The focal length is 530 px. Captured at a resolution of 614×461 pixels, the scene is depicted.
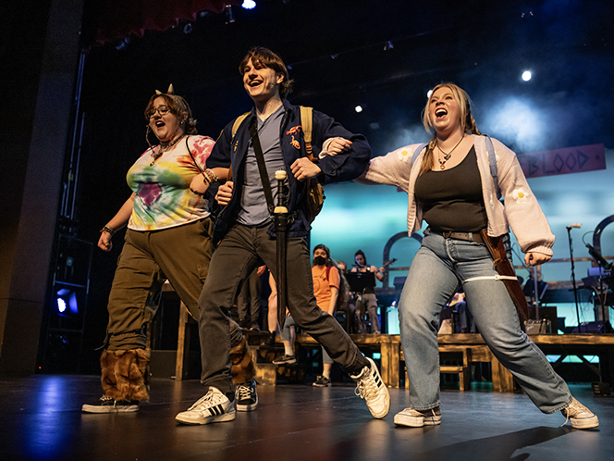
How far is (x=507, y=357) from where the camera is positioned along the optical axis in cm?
237

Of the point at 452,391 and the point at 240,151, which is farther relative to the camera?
the point at 452,391

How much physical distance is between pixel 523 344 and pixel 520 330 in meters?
0.06

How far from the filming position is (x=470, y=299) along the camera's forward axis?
8.09 feet

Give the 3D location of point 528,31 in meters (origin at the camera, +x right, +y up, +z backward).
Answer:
(3.93, 3.53, -9.38)

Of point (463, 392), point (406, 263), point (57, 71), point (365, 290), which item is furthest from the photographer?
point (406, 263)

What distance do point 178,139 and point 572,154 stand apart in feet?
34.8

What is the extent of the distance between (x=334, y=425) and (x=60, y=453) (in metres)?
1.19

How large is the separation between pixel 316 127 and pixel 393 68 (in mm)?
8100

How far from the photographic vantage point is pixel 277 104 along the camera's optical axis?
9.18 ft

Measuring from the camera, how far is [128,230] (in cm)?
304

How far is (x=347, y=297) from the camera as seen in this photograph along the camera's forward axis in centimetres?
817

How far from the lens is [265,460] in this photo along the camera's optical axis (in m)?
1.54

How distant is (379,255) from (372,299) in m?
3.35

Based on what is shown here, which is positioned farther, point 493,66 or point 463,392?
point 493,66

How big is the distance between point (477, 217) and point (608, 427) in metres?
1.21

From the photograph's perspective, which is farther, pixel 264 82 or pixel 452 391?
pixel 452 391

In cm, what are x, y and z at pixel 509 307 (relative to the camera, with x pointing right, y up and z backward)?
(91, -34, -236)

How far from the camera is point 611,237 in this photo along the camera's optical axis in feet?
37.1

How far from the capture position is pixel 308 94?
35.9 ft

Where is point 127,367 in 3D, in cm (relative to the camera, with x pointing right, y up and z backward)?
(-96, -73, -285)

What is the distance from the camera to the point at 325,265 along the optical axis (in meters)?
7.26

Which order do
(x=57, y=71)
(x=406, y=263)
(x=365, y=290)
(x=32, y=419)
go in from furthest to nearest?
(x=406, y=263)
(x=365, y=290)
(x=57, y=71)
(x=32, y=419)
